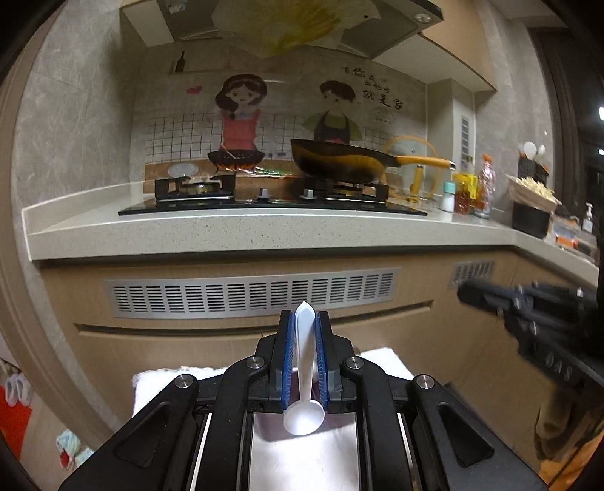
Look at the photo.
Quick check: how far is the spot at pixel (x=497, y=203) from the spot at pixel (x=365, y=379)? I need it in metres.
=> 1.129 m
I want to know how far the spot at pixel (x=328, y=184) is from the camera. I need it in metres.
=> 0.579 m
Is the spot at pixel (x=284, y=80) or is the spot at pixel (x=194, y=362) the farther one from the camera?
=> the spot at pixel (x=284, y=80)
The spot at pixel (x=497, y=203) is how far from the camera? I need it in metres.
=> 0.755 m
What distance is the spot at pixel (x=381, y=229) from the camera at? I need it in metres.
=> 0.381 m
